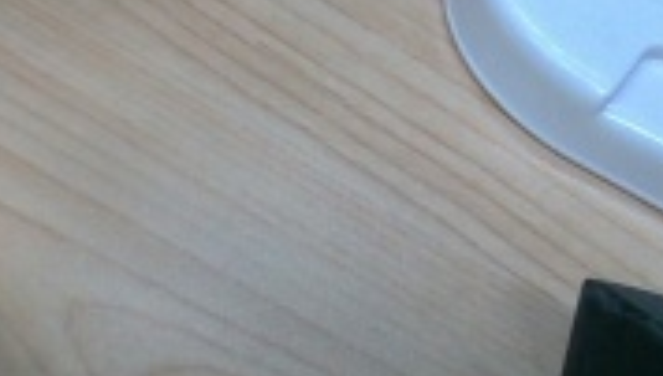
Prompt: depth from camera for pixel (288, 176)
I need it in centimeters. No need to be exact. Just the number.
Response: 13

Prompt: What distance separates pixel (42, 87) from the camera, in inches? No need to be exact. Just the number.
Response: 5

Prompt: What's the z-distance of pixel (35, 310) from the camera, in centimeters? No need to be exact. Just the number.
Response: 11

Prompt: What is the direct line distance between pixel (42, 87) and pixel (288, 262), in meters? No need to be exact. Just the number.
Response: 0.05

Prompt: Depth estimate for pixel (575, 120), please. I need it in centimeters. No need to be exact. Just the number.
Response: 13

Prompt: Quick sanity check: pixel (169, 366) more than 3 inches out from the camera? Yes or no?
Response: Yes

